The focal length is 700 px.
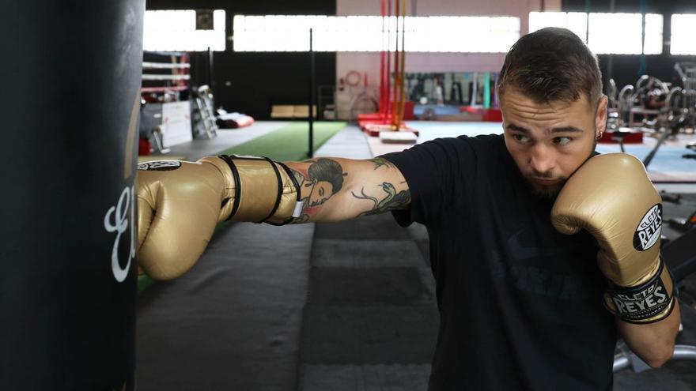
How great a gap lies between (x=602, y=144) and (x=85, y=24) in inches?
450

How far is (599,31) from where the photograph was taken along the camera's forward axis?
62.0 ft

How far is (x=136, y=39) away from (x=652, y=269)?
3.34 feet

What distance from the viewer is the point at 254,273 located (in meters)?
4.23

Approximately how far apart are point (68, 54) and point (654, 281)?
3.60 feet

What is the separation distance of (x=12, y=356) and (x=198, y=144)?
37.2 feet

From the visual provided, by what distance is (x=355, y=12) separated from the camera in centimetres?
1916

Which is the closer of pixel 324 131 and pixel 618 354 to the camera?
pixel 618 354

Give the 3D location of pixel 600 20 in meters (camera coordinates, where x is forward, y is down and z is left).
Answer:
(18.80, -4.72, -6.79)

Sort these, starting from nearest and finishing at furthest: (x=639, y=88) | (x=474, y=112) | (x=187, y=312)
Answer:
(x=187, y=312) → (x=639, y=88) → (x=474, y=112)

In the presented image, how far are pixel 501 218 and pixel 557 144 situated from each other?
178 millimetres

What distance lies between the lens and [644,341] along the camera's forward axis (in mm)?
1334

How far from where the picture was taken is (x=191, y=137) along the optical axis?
12523 mm

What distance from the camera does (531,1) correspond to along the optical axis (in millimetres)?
18516

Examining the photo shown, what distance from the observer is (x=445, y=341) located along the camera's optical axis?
4.65 feet

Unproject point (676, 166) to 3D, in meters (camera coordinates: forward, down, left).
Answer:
(9.13, -0.38, -4.29)

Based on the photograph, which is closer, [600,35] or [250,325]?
[250,325]

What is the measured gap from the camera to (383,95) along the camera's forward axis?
43.2 ft

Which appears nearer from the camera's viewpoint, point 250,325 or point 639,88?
point 250,325

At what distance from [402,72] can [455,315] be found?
747 cm

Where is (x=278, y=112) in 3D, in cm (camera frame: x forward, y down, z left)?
(1984, -236, 196)

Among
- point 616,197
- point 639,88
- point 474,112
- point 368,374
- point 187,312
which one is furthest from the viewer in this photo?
point 474,112

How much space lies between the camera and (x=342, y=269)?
4441mm
